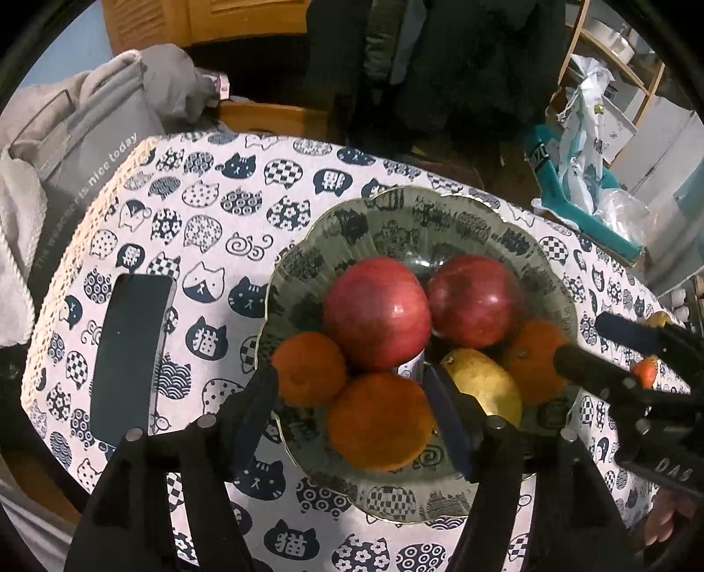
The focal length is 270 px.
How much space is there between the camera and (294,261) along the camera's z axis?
186mm

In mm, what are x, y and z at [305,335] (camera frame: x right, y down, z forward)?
(-25, 22, 149)

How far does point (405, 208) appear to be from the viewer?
0.787 feet

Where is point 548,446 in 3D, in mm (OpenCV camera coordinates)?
(65, 49, 60)

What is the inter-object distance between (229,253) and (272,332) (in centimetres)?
10.4

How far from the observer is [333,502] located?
15.3 centimetres

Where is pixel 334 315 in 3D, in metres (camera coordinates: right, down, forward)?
(-0.009, 0.011, 0.156)

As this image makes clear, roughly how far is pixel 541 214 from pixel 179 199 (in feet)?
1.788

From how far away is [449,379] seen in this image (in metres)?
0.101

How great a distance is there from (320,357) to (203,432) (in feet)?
0.270

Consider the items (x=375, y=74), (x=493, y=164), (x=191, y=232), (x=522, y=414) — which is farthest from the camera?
(x=493, y=164)

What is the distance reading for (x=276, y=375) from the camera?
0.106 meters

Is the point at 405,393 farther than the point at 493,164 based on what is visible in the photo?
No

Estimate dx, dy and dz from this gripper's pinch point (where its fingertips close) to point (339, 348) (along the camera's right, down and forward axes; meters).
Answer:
(-0.006, -0.005, 0.024)

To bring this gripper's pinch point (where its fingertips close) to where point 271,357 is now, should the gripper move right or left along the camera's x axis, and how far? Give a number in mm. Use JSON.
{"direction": "left", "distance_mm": 46}

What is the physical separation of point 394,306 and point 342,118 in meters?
0.655

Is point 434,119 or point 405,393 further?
point 434,119

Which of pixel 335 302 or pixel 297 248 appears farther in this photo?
pixel 297 248

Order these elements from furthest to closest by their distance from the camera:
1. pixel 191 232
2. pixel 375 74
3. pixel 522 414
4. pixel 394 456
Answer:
pixel 375 74
pixel 191 232
pixel 522 414
pixel 394 456

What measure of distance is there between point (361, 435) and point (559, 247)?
286 millimetres

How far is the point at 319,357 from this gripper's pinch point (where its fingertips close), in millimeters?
20

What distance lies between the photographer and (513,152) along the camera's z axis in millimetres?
461

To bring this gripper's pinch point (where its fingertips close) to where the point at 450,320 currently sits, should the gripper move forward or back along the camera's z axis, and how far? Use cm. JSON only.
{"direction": "forward", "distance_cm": 3.2}

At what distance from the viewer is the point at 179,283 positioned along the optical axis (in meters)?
0.209

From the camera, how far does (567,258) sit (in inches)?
9.08

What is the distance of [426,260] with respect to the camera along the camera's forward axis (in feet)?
0.781

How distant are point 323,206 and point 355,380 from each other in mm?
162
